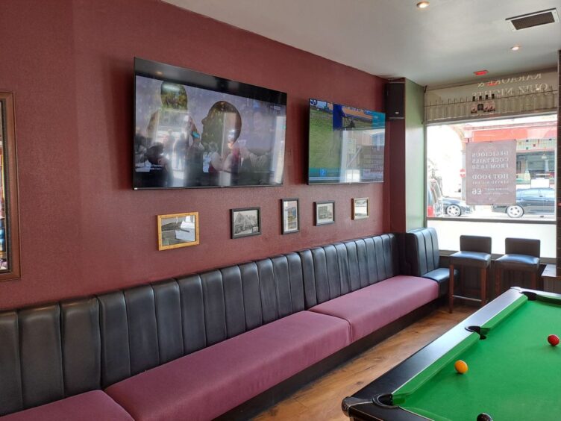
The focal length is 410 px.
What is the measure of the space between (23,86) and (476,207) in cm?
527

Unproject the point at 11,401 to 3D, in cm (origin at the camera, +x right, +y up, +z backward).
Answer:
(-139, -98, -213)

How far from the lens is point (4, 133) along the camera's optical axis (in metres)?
2.26

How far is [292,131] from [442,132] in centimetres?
279

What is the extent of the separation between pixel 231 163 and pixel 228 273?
89 cm

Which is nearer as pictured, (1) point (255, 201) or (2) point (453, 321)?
(1) point (255, 201)

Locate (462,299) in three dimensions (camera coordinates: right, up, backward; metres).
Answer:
(2.38, -1.17, -5.44)

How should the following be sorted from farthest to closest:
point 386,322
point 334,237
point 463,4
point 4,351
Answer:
point 334,237
point 386,322
point 463,4
point 4,351

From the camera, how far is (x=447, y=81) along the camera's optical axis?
5.54 metres

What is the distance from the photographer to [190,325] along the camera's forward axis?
114 inches

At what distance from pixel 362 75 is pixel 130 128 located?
10.4ft

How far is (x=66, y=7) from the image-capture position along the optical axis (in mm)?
2477

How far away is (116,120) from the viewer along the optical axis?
8.98 ft

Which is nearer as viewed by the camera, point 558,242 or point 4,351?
point 4,351

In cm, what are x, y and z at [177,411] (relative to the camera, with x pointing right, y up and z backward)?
(-54, -106, -218)

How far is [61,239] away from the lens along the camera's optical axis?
2498 millimetres

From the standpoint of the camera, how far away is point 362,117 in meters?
4.80

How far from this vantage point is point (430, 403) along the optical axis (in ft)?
5.28

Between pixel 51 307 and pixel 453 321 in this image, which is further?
pixel 453 321

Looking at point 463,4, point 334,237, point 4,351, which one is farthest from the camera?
point 334,237

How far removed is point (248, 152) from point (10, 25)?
1.80 m

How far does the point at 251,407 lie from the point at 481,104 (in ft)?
15.4

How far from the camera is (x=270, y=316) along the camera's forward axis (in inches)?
137
